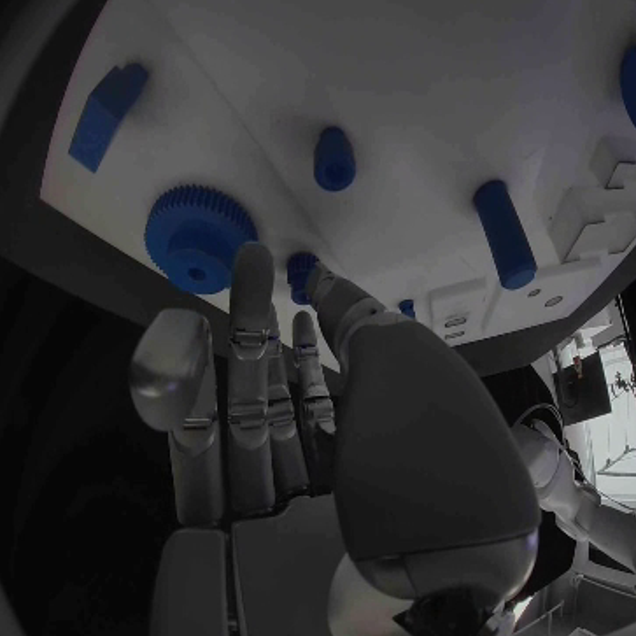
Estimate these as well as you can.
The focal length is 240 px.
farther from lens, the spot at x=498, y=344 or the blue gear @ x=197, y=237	spot at x=498, y=344
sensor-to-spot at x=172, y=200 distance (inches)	3.7
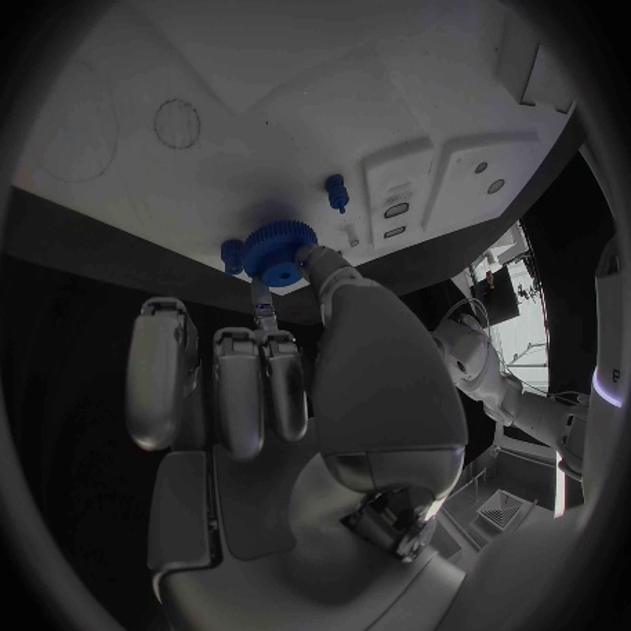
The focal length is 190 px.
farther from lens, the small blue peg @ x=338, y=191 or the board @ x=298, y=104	small blue peg
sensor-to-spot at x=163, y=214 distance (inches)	3.6
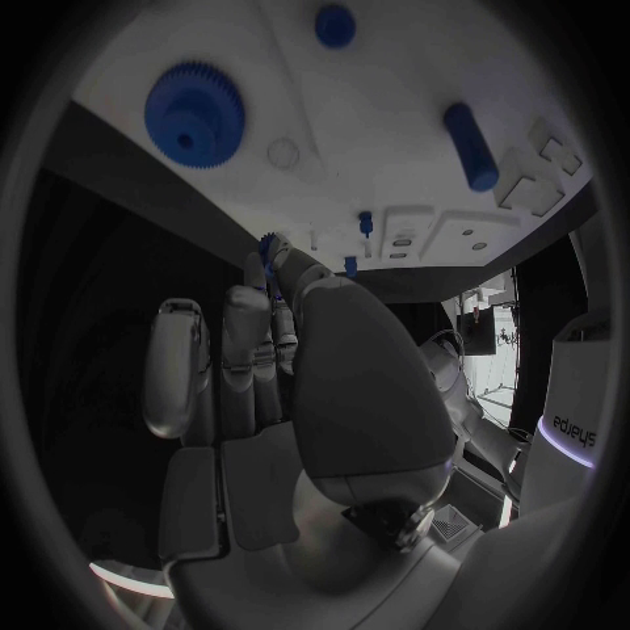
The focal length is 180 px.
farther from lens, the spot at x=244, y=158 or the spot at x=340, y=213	spot at x=340, y=213
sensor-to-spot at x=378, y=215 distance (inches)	6.5
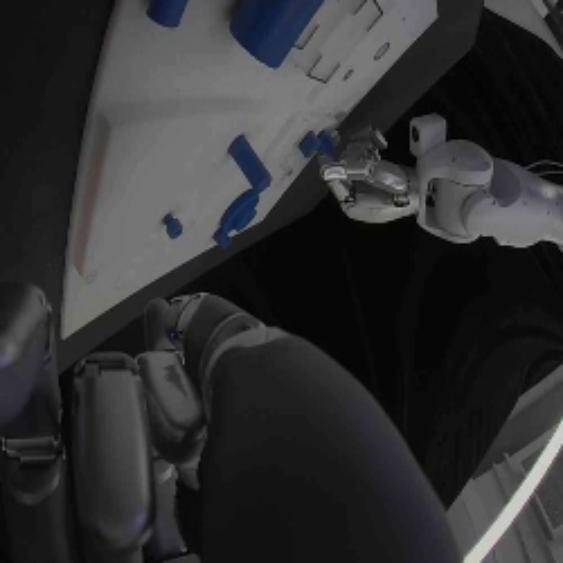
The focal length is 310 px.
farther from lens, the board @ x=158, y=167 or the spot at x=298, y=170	spot at x=298, y=170
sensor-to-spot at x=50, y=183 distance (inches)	5.4
